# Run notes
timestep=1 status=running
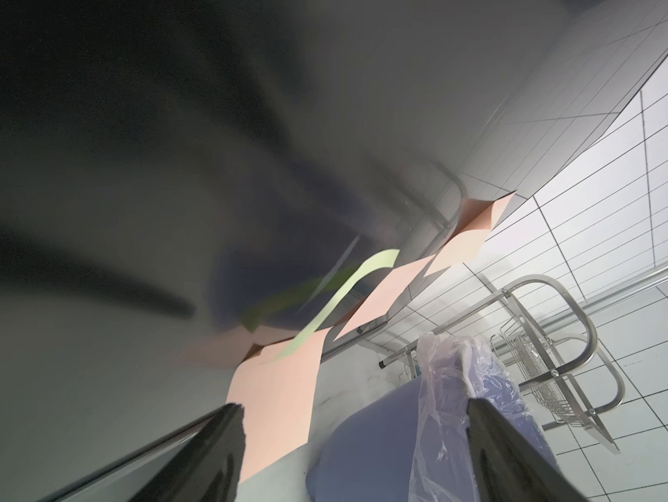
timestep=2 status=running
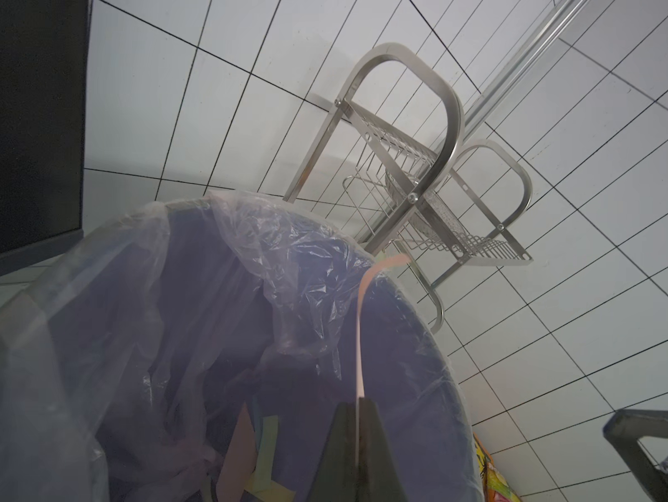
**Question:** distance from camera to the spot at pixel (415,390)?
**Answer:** 19.8cm from the camera.

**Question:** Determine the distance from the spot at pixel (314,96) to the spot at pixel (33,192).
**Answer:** I'd say 30.6cm.

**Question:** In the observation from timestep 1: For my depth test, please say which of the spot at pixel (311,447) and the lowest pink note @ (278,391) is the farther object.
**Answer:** The farther one is the spot at pixel (311,447).

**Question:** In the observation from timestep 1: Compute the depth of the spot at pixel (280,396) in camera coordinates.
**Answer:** That's 16.4cm.

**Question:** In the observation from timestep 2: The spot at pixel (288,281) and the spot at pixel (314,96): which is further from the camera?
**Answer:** The spot at pixel (314,96) is farther.

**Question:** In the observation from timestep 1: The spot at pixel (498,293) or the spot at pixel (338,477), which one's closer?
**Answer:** It looks like the spot at pixel (338,477) is nearer.

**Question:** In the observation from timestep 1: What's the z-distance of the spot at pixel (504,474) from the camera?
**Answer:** Around 7.5cm.

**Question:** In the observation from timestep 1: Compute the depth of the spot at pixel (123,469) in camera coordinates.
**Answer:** 13.7cm.

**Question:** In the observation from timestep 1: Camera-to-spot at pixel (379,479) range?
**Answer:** 30.9cm from the camera.

